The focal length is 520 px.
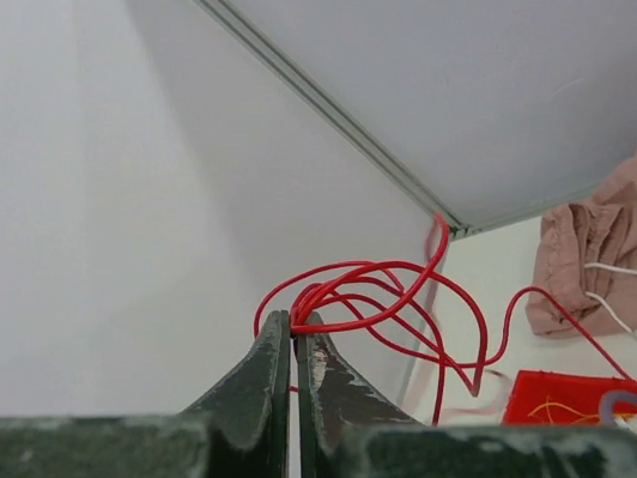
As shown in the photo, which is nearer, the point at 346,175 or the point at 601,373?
the point at 601,373

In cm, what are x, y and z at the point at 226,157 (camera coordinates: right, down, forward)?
(-14.9, -13.2, 84.2)

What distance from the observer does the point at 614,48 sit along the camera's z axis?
0.723 m

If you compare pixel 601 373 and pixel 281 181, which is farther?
pixel 281 181

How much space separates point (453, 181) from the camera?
1.031m

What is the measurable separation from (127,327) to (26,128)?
11.53 inches

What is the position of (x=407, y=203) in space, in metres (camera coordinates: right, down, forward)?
(0.182, -0.073, 1.072)

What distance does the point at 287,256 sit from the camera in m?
0.863

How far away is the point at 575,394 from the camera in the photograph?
60.6 centimetres

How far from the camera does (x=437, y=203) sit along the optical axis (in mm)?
1091

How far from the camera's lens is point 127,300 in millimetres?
688

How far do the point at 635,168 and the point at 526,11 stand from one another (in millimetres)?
261

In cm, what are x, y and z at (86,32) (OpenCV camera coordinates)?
(-33.9, -30.1, 75.3)

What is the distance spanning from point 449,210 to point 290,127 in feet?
1.275

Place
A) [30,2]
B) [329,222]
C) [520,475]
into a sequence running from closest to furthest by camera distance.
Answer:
[520,475], [30,2], [329,222]

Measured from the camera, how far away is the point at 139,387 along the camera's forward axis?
668 mm

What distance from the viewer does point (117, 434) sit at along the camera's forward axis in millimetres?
33

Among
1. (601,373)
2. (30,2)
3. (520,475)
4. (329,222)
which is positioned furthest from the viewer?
(329,222)

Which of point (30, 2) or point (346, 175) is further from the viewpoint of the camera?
point (346, 175)

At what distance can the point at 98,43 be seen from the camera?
2.493ft

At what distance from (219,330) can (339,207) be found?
13.10 inches

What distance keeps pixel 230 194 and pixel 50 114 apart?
27.8 cm

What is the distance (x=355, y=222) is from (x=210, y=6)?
45.4 cm
